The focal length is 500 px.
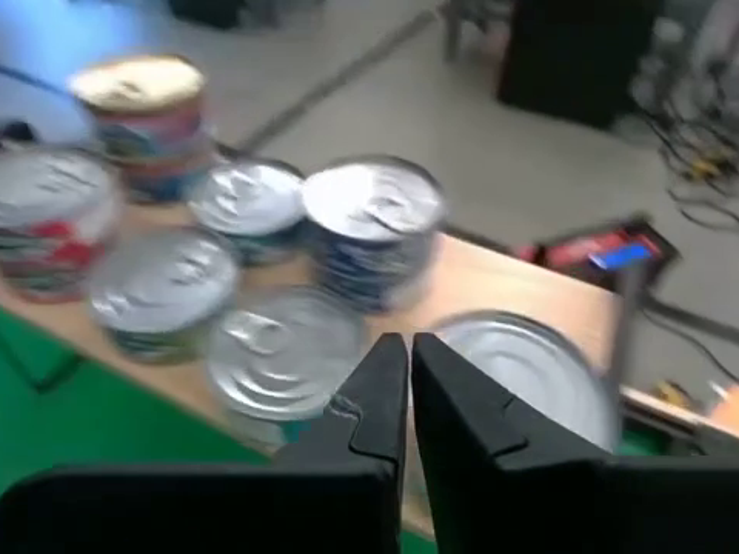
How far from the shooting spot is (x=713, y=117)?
2473mm

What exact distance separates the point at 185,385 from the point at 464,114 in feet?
7.828

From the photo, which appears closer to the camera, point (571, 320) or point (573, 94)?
point (571, 320)

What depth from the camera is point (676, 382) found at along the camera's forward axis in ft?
4.738

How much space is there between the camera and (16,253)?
27.5 cm

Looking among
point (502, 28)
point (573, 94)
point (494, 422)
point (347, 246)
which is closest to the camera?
point (494, 422)

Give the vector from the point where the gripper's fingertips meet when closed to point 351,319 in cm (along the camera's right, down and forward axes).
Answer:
(-2.0, 0.5, 16.0)

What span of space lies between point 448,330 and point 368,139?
2127 millimetres

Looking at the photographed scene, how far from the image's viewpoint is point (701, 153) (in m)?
2.264

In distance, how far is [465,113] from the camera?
2.431 metres

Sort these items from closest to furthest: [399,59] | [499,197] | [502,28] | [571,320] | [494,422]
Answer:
[494,422] < [571,320] < [499,197] < [399,59] < [502,28]

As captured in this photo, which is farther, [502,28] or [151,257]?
[502,28]

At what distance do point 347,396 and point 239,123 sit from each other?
2420mm

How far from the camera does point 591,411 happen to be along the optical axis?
20.9 centimetres

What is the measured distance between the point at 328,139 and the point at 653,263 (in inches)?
57.97

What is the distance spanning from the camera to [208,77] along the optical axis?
2.631 meters

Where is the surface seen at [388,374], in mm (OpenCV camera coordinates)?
(3, 16, 83)

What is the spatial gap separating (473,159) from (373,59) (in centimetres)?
109.7

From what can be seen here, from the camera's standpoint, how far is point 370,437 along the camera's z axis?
63 millimetres

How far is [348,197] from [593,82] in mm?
2337

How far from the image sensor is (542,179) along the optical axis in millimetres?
2073

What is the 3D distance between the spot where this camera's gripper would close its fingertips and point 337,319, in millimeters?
162

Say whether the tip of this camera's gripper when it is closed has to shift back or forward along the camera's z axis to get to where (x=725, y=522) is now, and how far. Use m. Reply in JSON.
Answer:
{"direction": "back", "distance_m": 0.074}

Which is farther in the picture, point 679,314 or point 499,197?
point 499,197

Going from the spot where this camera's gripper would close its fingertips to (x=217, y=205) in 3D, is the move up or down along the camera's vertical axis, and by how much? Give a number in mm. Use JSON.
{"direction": "up", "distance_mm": 65}

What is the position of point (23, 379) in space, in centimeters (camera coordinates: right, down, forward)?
(-30.2, 8.9, 43.6)

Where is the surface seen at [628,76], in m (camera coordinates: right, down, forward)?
(1.119, -0.867, 2.136)
